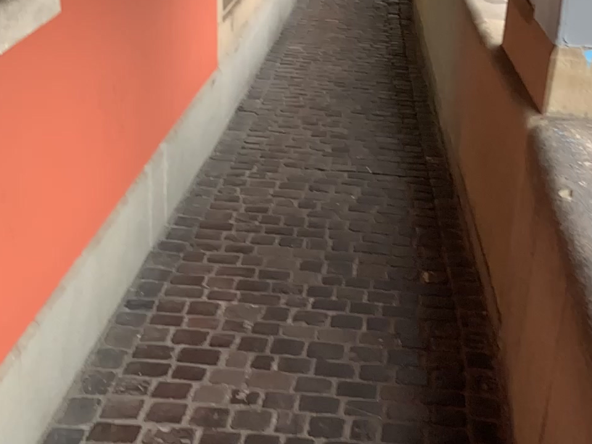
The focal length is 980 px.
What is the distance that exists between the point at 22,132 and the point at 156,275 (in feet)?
3.62

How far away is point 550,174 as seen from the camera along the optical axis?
2261 millimetres

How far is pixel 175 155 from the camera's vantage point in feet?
12.1

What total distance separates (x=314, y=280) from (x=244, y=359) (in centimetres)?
56

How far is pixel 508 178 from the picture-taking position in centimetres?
263

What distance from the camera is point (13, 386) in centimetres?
216

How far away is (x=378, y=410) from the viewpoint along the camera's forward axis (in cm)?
250

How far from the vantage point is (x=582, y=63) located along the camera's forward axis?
2.64 metres

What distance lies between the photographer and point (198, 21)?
3.99m

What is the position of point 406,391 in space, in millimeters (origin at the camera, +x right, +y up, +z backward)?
(293, -450, -2582)

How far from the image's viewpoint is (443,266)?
3335 mm

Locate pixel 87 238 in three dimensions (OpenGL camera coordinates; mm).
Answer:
(-550, -46, -2676)

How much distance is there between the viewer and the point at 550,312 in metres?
1.97

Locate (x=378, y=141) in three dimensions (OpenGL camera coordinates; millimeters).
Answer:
(388, 374, -4595)
